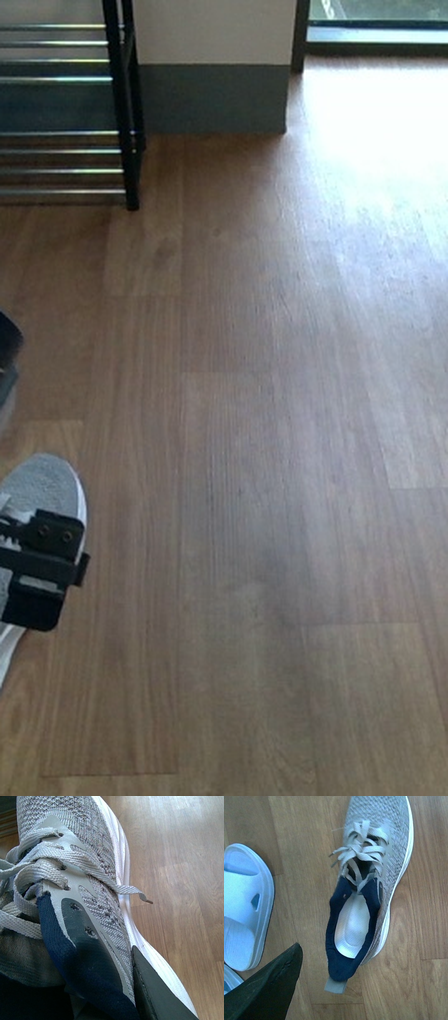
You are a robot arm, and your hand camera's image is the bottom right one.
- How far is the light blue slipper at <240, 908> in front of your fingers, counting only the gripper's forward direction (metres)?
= 0.188
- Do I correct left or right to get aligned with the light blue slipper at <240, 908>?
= left
